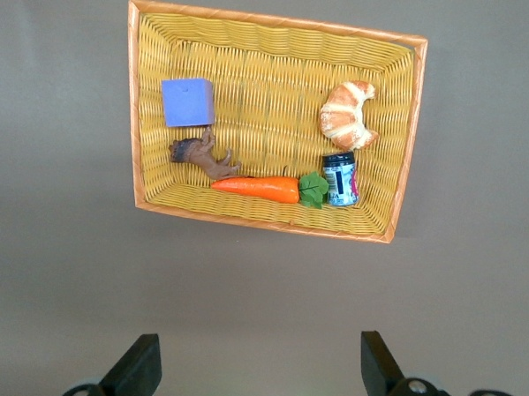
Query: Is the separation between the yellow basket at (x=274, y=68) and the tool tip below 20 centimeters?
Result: nope
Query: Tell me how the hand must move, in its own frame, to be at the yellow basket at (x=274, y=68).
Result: left by 0.1 centimeters, up by 23.6 centimeters, forward by 37.8 centimeters
